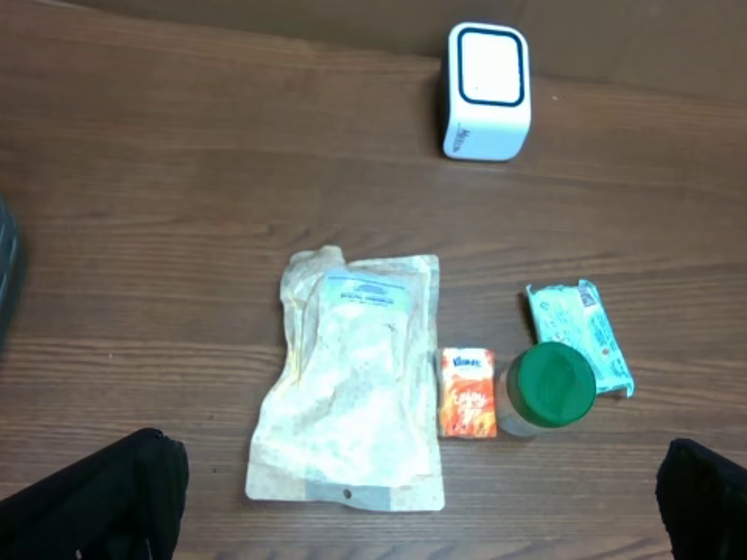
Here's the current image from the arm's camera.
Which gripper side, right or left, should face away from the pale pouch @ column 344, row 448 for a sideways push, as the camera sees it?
right
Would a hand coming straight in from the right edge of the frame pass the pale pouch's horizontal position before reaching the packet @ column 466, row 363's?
no
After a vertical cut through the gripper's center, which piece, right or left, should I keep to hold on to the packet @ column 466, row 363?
right
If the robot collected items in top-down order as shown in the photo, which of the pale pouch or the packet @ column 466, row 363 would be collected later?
the pale pouch
